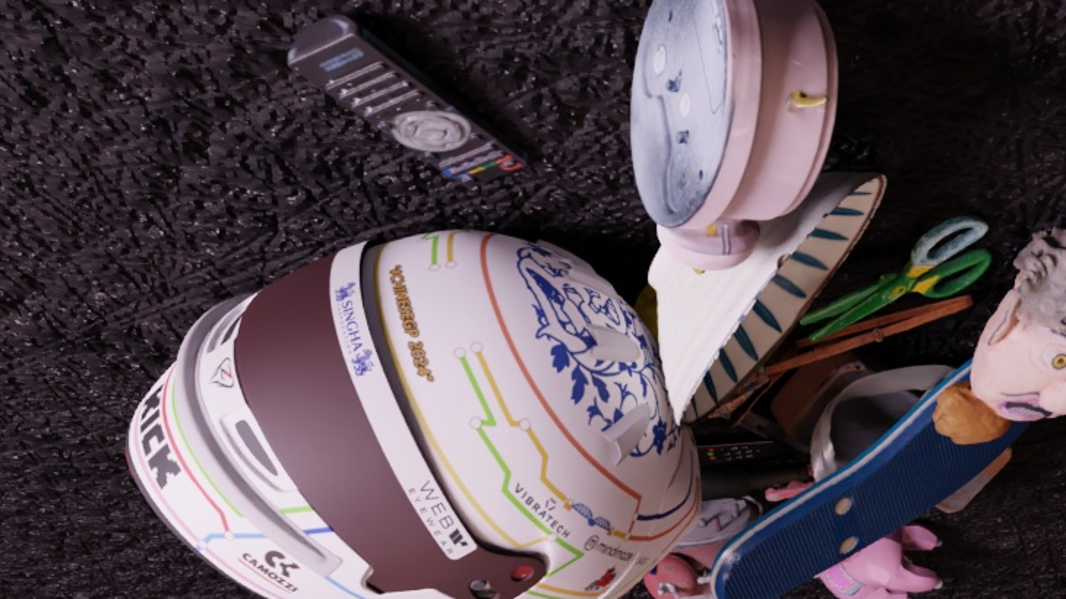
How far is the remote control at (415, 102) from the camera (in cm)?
68.8
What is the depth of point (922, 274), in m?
0.797
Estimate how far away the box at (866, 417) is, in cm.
101.2
